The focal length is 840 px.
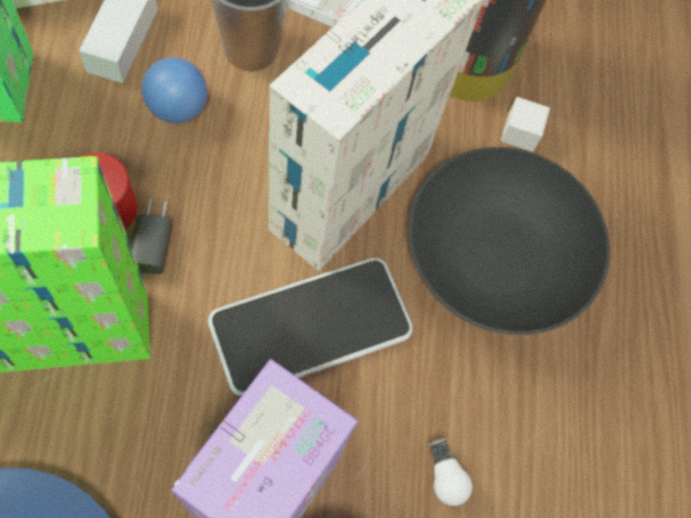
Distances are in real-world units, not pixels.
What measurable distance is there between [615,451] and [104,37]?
56.5 centimetres

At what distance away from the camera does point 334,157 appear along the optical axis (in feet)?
1.783

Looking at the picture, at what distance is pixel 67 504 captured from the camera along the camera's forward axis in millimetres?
616

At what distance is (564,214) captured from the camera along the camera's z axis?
2.427 ft

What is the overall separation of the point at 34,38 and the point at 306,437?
0.501 meters

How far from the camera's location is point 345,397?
0.682 metres

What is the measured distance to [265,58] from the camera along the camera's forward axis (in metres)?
0.779

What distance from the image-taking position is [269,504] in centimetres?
48.0

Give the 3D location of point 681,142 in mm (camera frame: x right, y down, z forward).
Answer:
(321, -111, 805)

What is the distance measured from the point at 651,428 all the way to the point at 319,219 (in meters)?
0.327

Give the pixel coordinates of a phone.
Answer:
(311, 323)

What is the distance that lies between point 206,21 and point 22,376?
1.219ft

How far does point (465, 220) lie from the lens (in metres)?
0.748

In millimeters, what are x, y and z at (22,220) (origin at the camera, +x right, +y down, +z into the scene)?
(-180, -22, 473)

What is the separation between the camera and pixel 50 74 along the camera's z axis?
0.773m

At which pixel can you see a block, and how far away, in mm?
(525, 124), 760 mm
